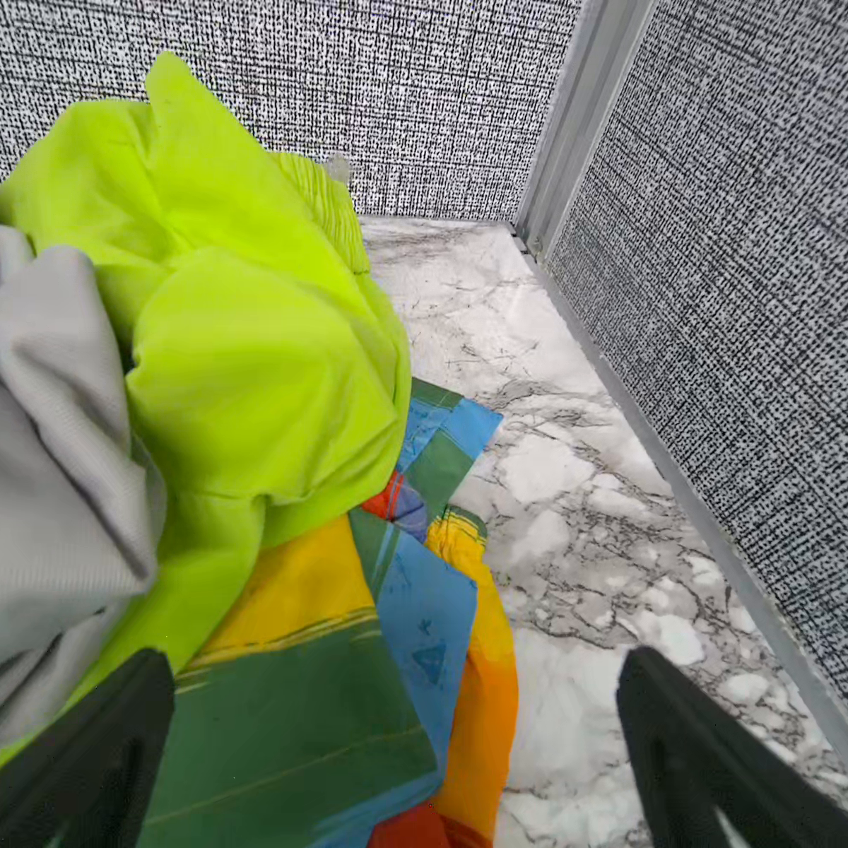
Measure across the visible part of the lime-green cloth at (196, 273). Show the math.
True span ≈ 19.1 cm
Edge pixels: (158, 58), (249, 572)
Span in pixels = √((249 - 158)² + (572 - 58)²) = 522 px
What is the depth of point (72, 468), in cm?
11.2
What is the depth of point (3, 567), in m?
0.097
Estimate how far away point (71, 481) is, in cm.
11.3
